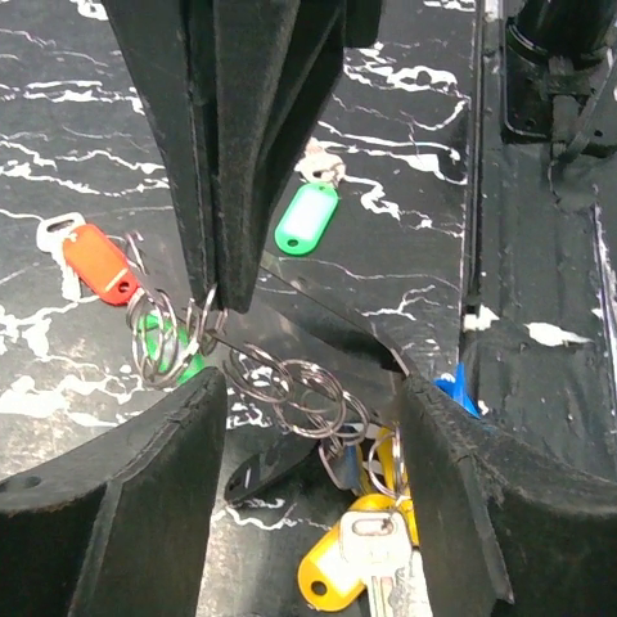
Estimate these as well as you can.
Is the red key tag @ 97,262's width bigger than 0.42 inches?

Yes

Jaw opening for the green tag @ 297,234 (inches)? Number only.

0.9

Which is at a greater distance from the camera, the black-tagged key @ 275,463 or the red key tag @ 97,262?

red key tag

